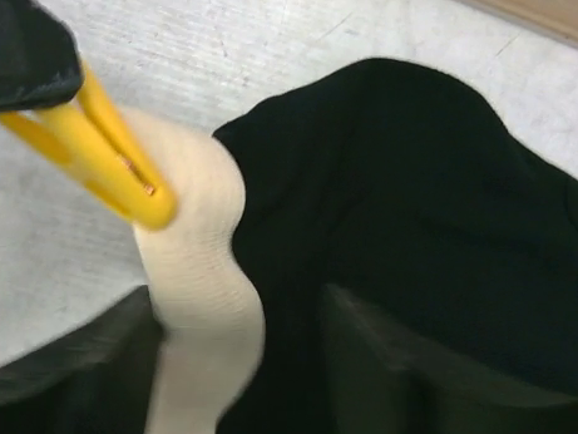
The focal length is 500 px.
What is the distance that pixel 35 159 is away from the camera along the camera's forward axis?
208mm

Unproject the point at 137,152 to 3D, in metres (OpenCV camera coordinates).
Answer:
(-0.037, -0.016, 0.117)

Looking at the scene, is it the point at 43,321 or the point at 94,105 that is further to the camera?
the point at 43,321

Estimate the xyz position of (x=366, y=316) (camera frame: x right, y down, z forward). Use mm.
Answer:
(18, 23, 115)

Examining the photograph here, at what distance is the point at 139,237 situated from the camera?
0.128m

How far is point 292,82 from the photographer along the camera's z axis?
0.237m

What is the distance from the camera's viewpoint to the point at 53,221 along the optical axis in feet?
0.671

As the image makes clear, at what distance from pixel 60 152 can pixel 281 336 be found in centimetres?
10.4

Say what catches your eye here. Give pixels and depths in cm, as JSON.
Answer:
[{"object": "black briefs", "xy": [435, 218], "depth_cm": 22.0}, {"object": "yellow clothespin", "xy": [90, 137], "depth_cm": 10.6}]

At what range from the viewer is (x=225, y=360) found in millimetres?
157

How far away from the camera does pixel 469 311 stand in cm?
21.3

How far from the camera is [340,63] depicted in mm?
243

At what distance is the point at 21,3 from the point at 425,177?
178 millimetres

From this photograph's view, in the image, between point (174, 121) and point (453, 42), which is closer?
point (174, 121)

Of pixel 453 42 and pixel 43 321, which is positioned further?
pixel 453 42

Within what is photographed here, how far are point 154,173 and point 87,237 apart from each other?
3.98 inches

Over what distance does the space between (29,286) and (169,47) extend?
0.412ft

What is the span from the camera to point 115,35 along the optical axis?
22.6 cm
